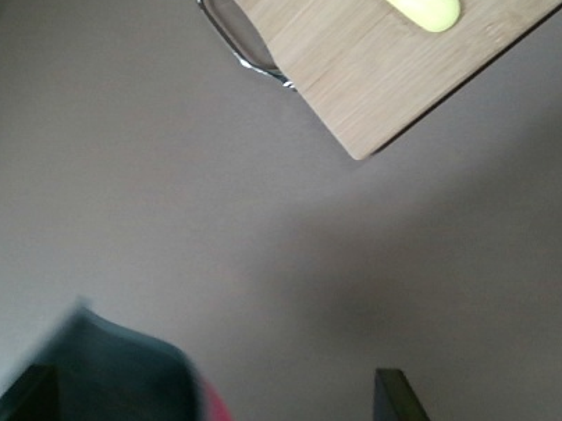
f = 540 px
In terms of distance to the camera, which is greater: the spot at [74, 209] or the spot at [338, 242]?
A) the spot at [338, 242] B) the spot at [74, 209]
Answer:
B
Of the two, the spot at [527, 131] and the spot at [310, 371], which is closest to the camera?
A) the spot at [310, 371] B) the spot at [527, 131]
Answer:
B
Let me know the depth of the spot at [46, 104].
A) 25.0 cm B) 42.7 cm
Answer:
B
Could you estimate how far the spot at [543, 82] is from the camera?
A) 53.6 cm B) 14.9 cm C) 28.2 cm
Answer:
C
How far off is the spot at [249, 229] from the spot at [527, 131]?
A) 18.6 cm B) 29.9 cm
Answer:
A
